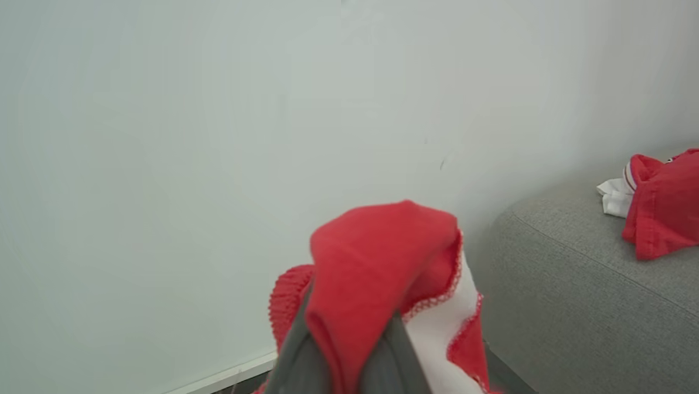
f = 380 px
Compute the depth of the point at (x=695, y=336) in camera coordinates. In cm, please. No need to be exact. Format: JSON

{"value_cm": 36}

How far away does the point at (x=229, y=193) sit from the point where this was shot in cm? No need to be exact. Format: JSON

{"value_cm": 48}

I'd like the distance from the camera to the point at (x=56, y=316). In cm, please. No need to be exact. Format: JSON

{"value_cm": 42}

